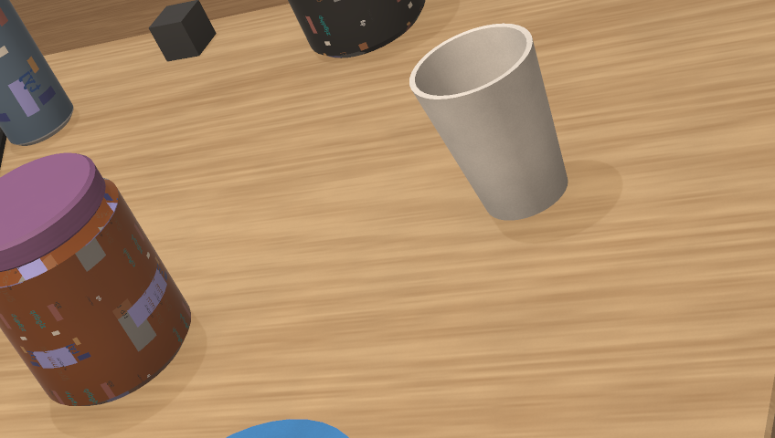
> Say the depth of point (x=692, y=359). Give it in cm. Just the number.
63
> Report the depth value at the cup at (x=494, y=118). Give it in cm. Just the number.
72
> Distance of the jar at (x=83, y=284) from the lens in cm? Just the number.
74
